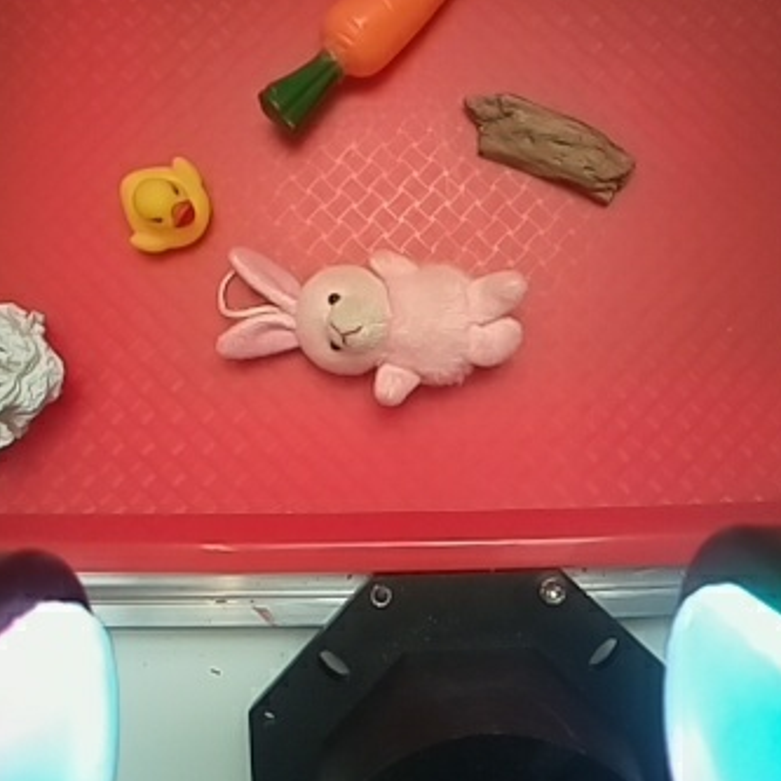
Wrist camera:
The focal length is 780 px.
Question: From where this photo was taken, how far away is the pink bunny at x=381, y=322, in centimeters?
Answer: Approx. 25.9 centimeters

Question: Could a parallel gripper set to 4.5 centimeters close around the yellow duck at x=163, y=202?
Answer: Yep

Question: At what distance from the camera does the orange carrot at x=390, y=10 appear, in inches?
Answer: Approx. 11.1 inches

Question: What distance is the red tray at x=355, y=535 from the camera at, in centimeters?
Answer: Approx. 27.7 centimeters

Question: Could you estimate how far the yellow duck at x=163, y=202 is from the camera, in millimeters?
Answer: Approx. 276 millimeters

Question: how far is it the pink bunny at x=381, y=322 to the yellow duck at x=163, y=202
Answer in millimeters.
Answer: Approx. 90 millimeters

